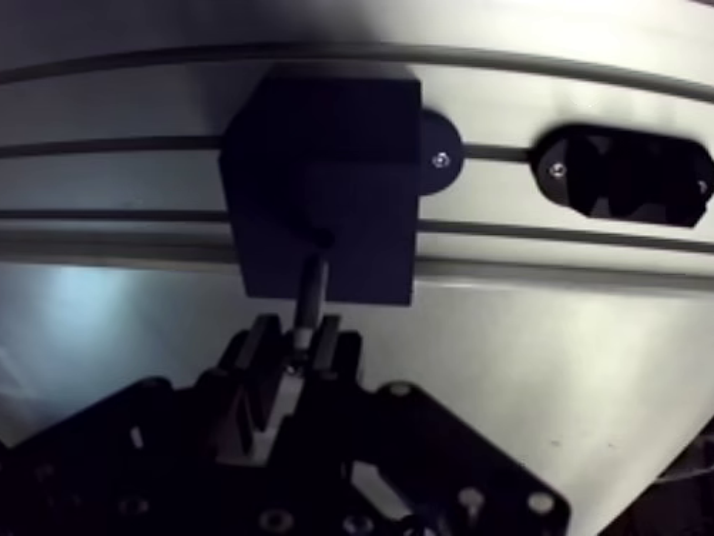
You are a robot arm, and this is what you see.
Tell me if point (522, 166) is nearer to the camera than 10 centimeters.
No.

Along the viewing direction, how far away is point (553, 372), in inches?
14.3 inches.

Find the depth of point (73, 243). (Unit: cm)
33.3 centimeters.

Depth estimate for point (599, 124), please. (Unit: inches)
9.4 inches.

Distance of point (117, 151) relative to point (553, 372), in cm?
31.7 centimeters.

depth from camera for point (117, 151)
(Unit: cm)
27.9 centimeters.

